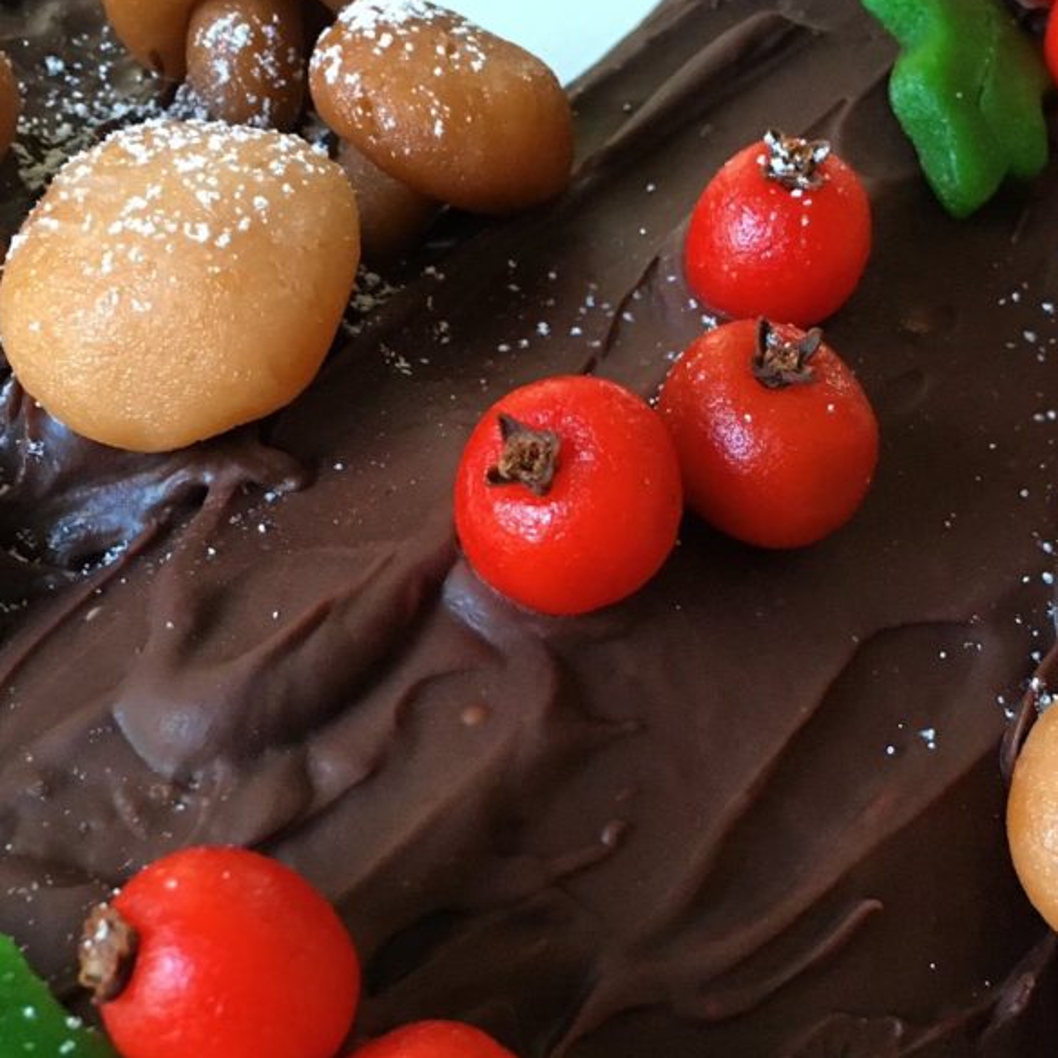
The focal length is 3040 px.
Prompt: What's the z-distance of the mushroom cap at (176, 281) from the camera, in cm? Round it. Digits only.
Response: 22

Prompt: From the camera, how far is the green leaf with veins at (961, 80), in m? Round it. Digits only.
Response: 0.25

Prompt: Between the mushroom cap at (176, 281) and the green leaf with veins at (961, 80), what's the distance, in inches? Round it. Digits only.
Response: 3

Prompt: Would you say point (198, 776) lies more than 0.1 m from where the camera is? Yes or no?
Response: yes

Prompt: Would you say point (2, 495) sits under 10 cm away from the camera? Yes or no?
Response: no

